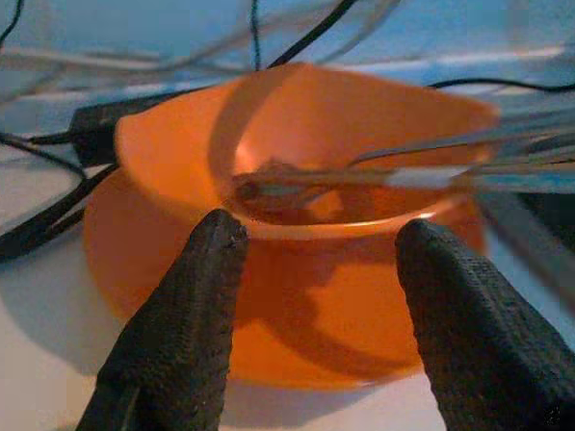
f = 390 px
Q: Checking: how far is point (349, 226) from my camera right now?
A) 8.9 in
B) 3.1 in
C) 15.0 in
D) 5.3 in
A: D
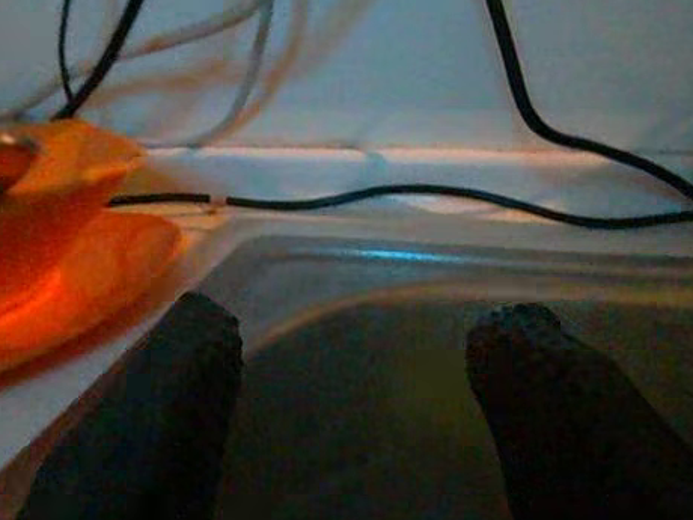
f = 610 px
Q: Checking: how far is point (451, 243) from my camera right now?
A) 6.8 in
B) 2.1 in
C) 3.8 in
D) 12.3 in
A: D
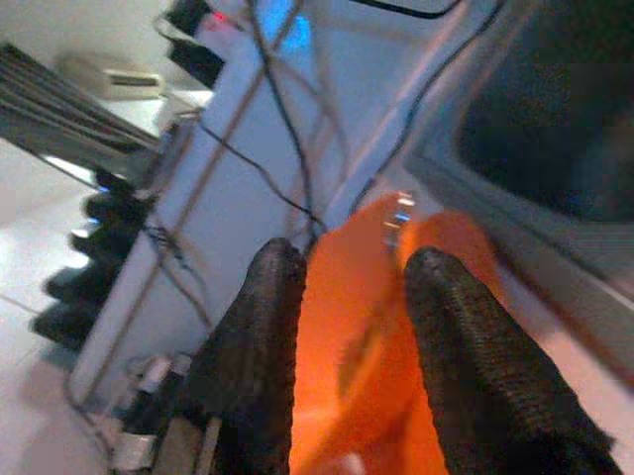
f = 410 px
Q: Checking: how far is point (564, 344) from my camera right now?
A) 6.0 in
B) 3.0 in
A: A
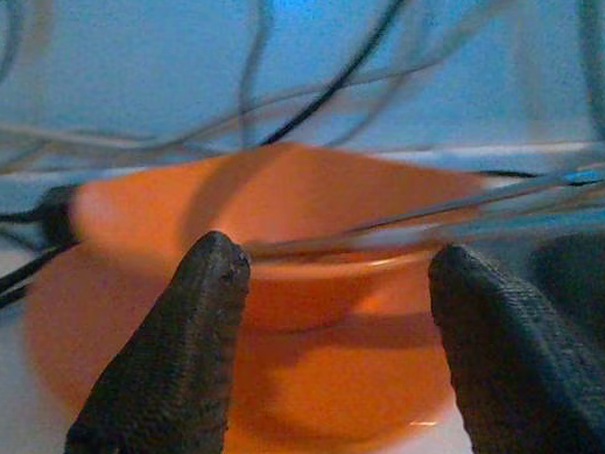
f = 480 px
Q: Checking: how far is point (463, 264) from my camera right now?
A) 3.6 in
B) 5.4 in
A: A
